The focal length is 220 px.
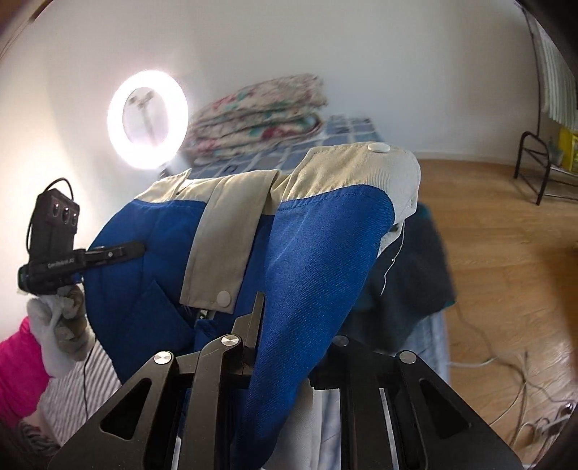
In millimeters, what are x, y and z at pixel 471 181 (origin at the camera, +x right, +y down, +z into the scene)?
(1109, -342, 933)

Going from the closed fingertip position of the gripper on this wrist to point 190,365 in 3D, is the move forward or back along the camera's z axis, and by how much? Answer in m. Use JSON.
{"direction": "back", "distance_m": 0.060}

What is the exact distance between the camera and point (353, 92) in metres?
1.148

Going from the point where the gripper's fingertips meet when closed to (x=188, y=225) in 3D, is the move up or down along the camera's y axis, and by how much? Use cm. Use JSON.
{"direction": "up", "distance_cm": 5.0}

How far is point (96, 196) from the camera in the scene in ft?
2.110

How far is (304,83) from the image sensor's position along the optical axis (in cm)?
81.9

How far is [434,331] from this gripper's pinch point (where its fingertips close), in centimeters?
26.3

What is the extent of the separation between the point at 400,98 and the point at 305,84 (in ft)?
2.414

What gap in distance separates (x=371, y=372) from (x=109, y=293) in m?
0.238

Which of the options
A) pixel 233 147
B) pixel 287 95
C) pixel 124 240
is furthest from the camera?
pixel 233 147

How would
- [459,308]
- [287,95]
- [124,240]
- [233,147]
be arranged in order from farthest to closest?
[233,147] → [287,95] → [459,308] → [124,240]

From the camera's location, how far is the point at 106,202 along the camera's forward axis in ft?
2.258

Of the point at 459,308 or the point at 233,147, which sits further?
the point at 233,147

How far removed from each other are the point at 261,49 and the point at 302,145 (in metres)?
0.853

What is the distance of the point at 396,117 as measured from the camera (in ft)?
3.860

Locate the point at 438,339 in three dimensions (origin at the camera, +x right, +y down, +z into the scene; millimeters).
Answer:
(219, 142, 237)

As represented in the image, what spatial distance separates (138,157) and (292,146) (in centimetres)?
67.6

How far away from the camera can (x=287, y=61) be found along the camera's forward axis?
3.591 ft

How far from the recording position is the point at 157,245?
203 millimetres

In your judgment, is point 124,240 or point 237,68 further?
point 237,68

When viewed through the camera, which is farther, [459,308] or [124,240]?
[459,308]

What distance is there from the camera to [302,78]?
2.789 feet

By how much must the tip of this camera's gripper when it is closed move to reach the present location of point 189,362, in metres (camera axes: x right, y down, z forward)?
(-0.037, 0.011, -0.058)

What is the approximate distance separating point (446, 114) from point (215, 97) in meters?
1.647

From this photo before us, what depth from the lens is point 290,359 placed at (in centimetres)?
7.0

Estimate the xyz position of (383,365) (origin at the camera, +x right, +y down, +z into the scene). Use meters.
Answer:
(0.037, 0.047, 0.067)
